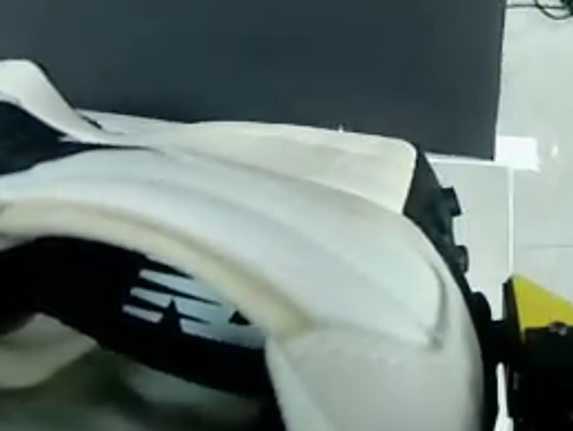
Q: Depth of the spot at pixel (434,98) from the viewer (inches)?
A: Around 13.1in
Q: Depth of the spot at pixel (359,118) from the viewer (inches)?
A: Around 13.5in
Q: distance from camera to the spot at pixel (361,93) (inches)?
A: Around 13.4in
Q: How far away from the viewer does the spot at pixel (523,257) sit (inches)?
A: Around 42.5in
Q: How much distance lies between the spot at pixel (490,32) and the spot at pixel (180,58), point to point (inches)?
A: Around 9.9in
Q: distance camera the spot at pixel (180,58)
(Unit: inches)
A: Around 14.1in
